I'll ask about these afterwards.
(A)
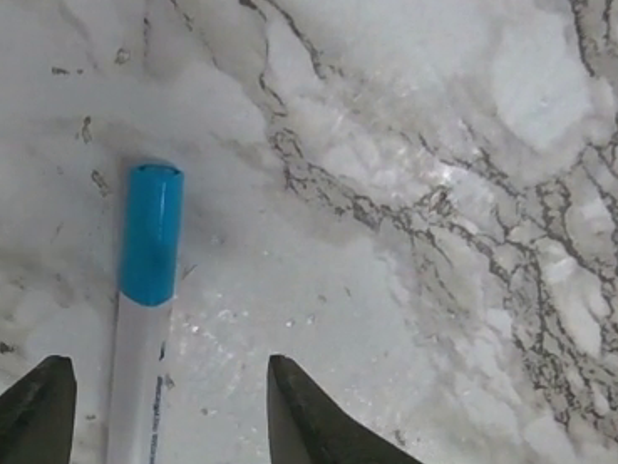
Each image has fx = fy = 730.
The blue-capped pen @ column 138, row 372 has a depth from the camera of 170 mm.
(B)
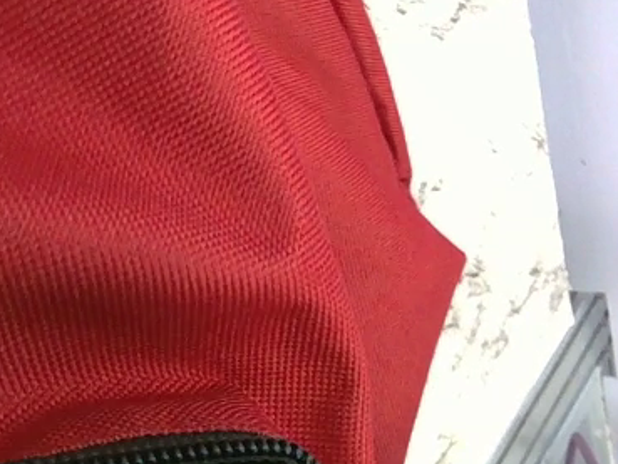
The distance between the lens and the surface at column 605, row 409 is 710 mm.
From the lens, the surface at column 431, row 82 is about 426 mm away.
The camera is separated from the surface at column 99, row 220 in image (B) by 102 mm.
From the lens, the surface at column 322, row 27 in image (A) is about 165 mm away.
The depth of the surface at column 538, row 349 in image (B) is 578 mm.
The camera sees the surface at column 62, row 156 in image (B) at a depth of 104 mm.
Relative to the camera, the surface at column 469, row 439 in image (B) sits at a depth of 489 mm.
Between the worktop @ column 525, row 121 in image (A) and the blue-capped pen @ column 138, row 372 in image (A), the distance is 111 mm.
